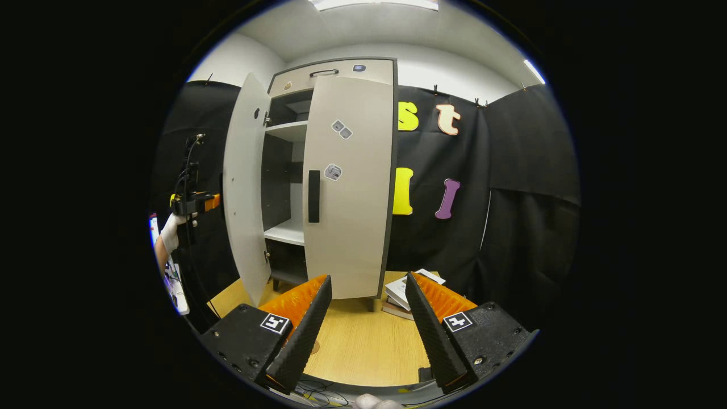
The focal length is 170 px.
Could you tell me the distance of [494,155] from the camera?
0.821 metres

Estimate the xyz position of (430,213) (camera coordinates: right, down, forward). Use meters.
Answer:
(0.415, -0.031, 1.024)

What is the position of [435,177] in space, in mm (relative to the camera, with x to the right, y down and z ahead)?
(435, -279, 949)

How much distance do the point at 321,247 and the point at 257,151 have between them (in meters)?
0.456

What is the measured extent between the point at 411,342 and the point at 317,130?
86.0 centimetres

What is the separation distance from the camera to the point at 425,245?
43.01 inches

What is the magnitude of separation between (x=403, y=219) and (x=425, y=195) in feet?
0.715

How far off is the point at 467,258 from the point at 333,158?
47.19 inches

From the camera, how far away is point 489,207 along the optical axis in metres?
0.960

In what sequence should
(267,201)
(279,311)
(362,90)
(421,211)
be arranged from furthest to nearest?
1. (421,211)
2. (267,201)
3. (362,90)
4. (279,311)

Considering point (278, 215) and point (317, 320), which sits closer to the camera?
point (317, 320)

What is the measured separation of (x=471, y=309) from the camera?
6.9 cm

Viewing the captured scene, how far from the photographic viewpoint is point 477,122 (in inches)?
31.02

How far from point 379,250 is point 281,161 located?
59.4 cm

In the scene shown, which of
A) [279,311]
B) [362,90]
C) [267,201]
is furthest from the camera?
[267,201]

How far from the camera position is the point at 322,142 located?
429 millimetres

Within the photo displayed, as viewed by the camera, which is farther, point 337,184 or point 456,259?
point 456,259

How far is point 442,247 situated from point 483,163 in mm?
733

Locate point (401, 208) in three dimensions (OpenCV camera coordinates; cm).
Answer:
(22.5, -6.9, 102.6)

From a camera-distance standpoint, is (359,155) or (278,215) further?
(278,215)

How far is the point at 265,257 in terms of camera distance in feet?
2.012

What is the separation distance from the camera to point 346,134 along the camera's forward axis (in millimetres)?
422

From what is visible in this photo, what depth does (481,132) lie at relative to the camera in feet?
2.635
